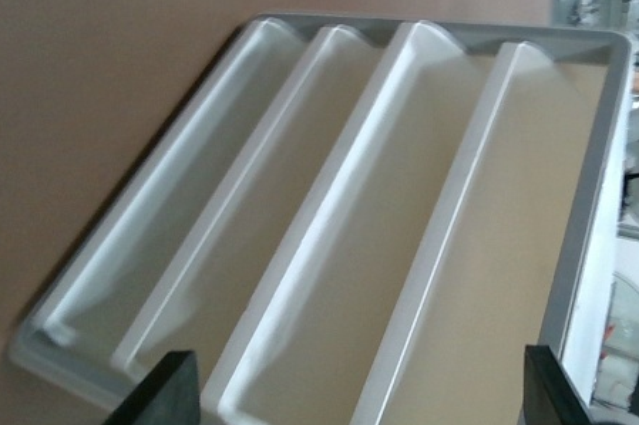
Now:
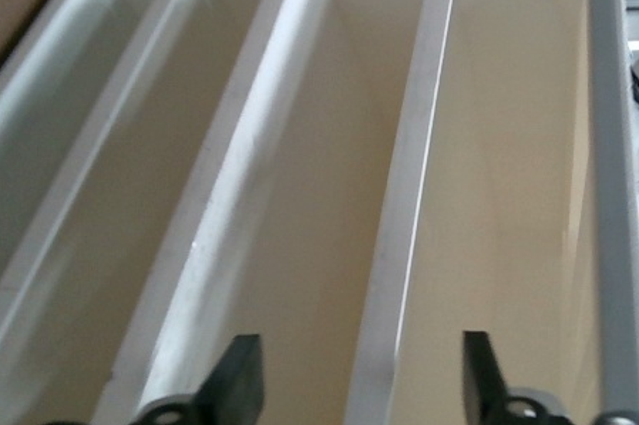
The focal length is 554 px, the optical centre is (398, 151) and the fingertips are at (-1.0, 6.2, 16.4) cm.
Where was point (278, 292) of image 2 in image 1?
[349, 278]
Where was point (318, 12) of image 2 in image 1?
[410, 85]
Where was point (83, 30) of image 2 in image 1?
[248, 72]
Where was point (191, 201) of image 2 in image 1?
[305, 211]
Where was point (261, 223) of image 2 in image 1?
[345, 231]
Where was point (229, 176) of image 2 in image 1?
[331, 198]
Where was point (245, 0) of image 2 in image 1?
[361, 66]
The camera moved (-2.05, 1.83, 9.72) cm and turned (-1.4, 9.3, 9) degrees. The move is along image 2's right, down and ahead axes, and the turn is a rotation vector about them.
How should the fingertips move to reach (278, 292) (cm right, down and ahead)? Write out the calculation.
Match in image 1: (349, 278)
Lens distortion: small, but there's too little parallax to triangulate reliably
Depth ≈ 19.9 cm
Right of the camera = (x - centre x) * depth / focal length = (278 - 398) * 19.9 / 554 = -4.3 cm
Down from the camera = (y - centre y) * depth / focal length = (292 - 151) * 19.9 / 554 = 5.1 cm
From the fingertips = (right, down, depth) - fingertips = (-4.3, 5.1, 19.9) - (-1.0, 6.2, 16.4) = (-3.3, -1.1, 3.5) cm
Is that point where the fingertips would close? no
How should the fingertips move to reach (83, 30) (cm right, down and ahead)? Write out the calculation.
Match in image 1: (248, 72)
Lens distortion: small
With the camera's turn undone = (248, 72) rotated by (1.4, -9.3, -9) degrees = (133, 86)
Shift in y = 86 - 30 = 56 px
Pixels from centre = 86 - 151 = -65 px
Depth = (focal length * move down - pixels from centre * move ahead) / shift = (554 * 1.83 - (-65) * 9.72) / 56 = (1013.82 - (-631.8)) / 56 = 1645.62 / 56 = 29.4 cm
Right of the camera ≈ -17.0 cm
Down from the camera ≈ -6.5 cm
From the fingertips = (right, down, depth) - fingertips = (-17.0, -6.5, 29.4) - (-1.0, 6.2, 16.4) = (-16.0, -12.7, 13.0) cm
Is that point where the fingertips would close? no
